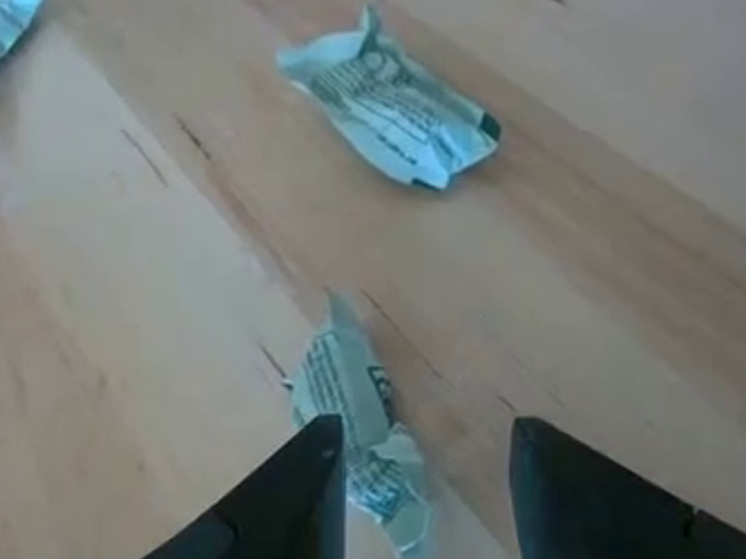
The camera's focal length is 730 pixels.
(1) For alignment with the pale green-and-white packet at pixel (414, 126), how much vertical motion in the tool frame does the gripper need? A rough figure will do.
Solution: The pale green-and-white packet at pixel (414, 126) is 4 cm up.
(2) How far must you still advance to be level with the pale green-and-white packet at pixel (414, 126)? A rough figure will do.
Solution: Around 6 cm forward.
